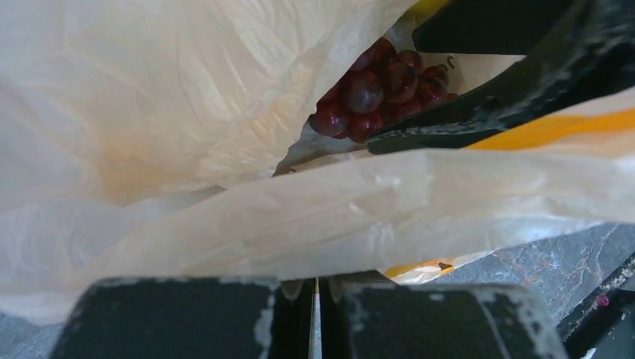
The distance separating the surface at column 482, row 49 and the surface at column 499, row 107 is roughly 10 cm.
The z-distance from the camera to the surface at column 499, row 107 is 9 cm.
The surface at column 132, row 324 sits 3 cm from the camera.
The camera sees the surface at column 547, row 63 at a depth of 8 cm.
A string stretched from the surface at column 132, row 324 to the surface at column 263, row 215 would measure 4 cm.
